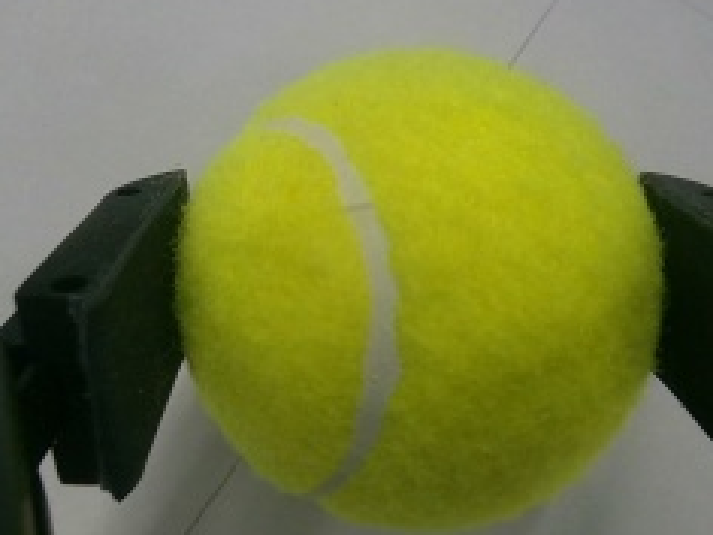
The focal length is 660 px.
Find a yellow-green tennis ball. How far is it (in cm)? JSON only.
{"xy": [418, 267], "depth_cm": 7.7}
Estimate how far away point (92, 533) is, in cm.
11.6
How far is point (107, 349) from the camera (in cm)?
7.6
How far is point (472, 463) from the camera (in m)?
0.09
